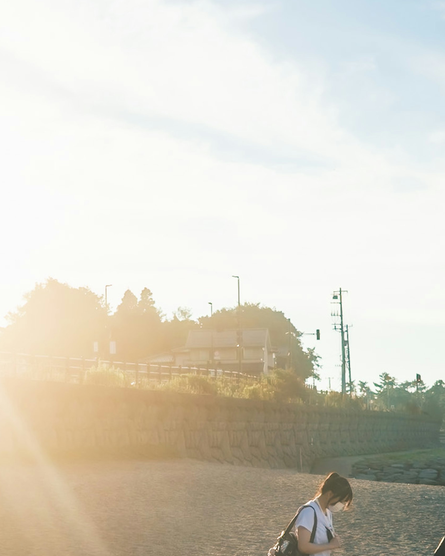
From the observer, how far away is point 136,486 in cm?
2089

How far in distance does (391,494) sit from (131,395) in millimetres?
9851

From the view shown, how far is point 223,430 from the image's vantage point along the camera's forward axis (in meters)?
35.2

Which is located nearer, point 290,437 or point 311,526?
point 311,526

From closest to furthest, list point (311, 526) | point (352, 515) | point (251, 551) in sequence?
1. point (311, 526)
2. point (251, 551)
3. point (352, 515)

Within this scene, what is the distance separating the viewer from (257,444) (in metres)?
38.7

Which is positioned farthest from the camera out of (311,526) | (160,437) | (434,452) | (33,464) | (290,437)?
(434,452)

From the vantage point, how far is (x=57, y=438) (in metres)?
25.4

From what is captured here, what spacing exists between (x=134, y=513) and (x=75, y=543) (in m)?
3.22

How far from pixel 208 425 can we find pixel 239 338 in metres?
35.6

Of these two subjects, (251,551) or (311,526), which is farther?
(251,551)

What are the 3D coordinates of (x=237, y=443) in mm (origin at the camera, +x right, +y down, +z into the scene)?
(561, 6397, 36303)

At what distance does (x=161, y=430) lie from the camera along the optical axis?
3043cm

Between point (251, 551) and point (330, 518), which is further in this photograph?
point (251, 551)

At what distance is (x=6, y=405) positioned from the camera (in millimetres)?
23864

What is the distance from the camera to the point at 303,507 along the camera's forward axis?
7.15m

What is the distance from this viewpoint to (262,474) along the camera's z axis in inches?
1042

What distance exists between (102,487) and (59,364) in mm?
10692

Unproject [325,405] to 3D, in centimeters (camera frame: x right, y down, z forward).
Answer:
(587, 736, 5433)

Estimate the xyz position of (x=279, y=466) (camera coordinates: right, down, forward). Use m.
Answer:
(2.44, 8.24, 41.21)

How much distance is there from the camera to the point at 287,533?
24.0 ft

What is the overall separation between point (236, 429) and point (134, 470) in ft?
41.6

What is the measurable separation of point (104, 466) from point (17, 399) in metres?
2.89
